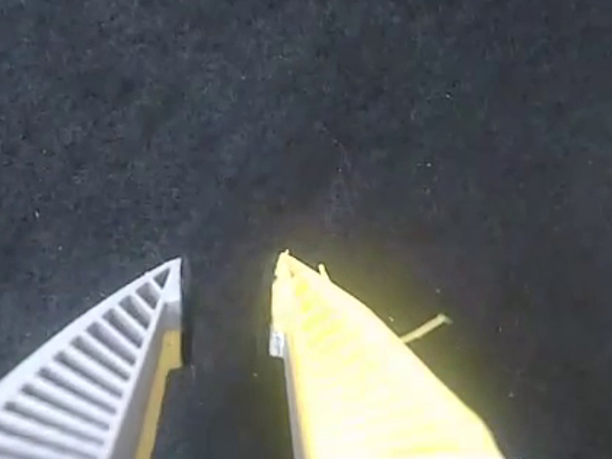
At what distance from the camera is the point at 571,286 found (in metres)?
0.186

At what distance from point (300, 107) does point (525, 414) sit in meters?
0.101

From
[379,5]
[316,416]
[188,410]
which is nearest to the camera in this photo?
[316,416]

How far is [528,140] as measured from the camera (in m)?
0.192

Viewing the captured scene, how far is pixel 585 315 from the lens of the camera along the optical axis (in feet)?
0.605

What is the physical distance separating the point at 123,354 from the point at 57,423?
1.7cm

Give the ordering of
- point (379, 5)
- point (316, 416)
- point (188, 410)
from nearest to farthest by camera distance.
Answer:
point (316, 416)
point (188, 410)
point (379, 5)

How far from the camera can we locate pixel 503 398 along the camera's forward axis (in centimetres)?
17.7

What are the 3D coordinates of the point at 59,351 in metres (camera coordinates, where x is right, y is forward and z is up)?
(-0.039, 0.103, -0.019)

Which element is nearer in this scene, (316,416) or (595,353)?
(316,416)

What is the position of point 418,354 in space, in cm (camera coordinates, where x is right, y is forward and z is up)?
(2.9, 17.6, -3.2)

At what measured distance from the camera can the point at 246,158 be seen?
0.179m

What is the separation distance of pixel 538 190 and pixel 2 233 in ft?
0.478

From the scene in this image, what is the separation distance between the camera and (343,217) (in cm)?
18.0

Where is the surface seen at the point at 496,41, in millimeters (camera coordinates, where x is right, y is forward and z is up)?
(57, 197, 56)

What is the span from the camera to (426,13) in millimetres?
196

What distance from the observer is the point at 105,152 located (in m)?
0.174

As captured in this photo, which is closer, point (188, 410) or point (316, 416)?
point (316, 416)

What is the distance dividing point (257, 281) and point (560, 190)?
0.295ft

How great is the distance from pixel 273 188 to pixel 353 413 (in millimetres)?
93

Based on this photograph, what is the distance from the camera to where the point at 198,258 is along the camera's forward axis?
0.172 meters

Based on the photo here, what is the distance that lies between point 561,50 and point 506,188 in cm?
4.8
